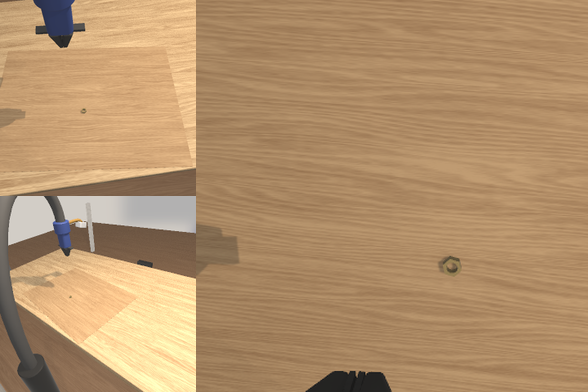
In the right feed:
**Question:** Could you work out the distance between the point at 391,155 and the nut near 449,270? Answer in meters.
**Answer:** 0.097 m

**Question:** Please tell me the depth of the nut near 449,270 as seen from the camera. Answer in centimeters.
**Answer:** 34.7 cm

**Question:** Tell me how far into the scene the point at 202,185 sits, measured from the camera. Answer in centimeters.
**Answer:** 36.3 cm

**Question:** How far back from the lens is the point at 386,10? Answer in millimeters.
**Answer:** 310 mm

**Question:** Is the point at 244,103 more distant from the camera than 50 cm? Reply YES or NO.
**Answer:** NO

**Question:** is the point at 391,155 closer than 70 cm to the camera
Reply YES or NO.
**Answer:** YES

